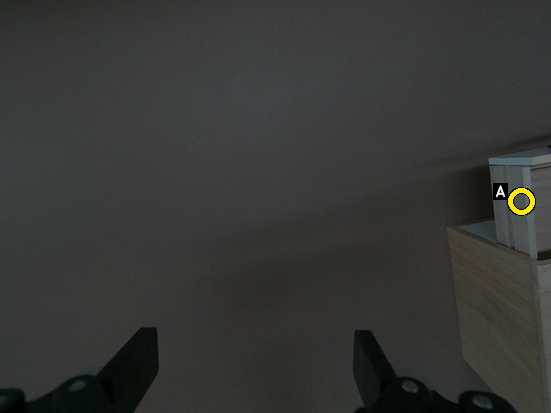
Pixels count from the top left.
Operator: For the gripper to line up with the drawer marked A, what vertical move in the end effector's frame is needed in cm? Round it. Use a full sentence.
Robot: In the gripper's frame, the drawer marked A sits relative to its pointing line, up or down, at 5cm up.
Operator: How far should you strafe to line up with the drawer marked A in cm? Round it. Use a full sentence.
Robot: With respect to the gripper tips, the lateral displacement of the drawer marked A is 31cm right.
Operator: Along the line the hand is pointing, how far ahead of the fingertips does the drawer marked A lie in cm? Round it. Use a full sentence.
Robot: The approach-axis offset between the TCP and the drawer marked A is 24cm.
